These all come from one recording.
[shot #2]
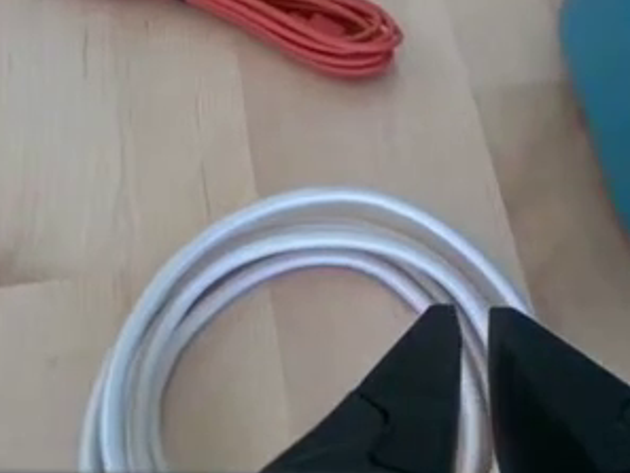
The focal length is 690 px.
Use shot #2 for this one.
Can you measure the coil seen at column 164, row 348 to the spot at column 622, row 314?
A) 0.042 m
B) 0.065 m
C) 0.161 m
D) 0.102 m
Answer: C) 0.161 m
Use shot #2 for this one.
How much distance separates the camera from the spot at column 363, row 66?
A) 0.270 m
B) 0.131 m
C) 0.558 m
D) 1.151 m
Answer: A) 0.270 m
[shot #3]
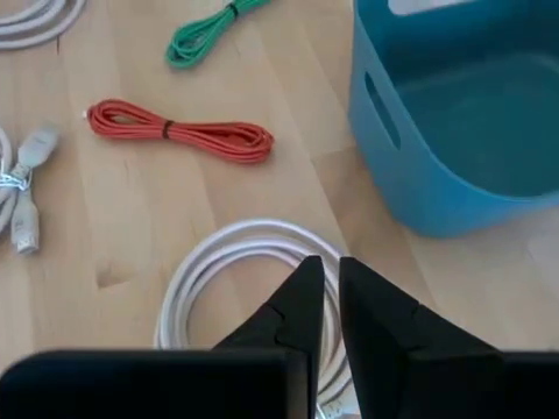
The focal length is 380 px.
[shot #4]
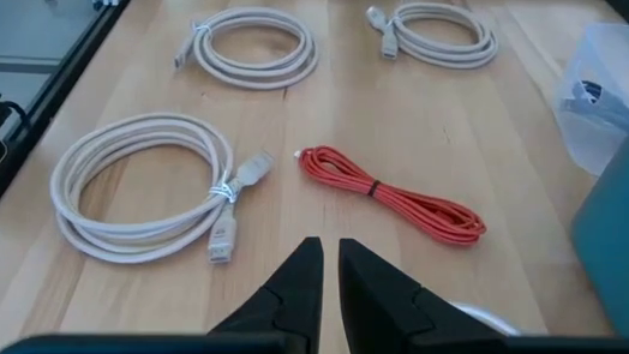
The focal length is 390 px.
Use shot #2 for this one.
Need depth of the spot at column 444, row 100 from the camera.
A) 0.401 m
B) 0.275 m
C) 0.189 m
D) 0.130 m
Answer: B) 0.275 m
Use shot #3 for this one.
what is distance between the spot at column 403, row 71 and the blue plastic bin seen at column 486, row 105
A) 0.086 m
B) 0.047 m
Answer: A) 0.086 m
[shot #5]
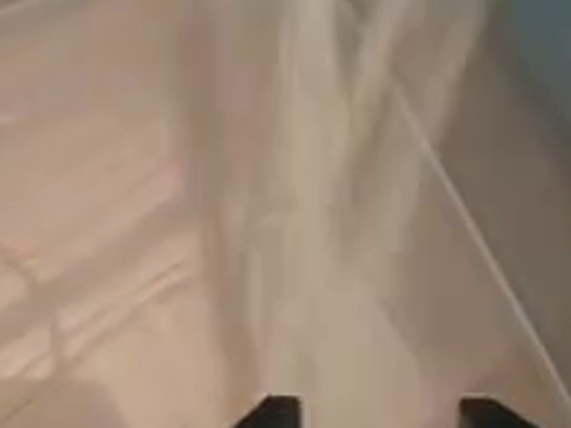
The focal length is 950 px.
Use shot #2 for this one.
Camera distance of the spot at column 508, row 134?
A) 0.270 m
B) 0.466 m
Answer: A) 0.270 m
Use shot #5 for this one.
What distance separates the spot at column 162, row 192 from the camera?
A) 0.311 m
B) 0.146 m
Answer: B) 0.146 m
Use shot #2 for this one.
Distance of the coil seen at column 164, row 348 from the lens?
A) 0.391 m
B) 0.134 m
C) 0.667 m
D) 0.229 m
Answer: D) 0.229 m
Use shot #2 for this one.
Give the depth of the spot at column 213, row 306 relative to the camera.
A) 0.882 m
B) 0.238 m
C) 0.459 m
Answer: B) 0.238 m
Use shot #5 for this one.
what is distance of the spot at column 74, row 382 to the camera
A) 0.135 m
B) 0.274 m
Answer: A) 0.135 m
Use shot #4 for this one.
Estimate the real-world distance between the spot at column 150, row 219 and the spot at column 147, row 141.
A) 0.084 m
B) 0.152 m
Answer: A) 0.084 m
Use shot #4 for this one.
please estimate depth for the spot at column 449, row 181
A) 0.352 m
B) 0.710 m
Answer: A) 0.352 m
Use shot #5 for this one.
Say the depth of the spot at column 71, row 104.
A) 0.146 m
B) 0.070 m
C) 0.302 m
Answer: A) 0.146 m
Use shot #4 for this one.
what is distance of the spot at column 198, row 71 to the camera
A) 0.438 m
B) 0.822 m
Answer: A) 0.438 m
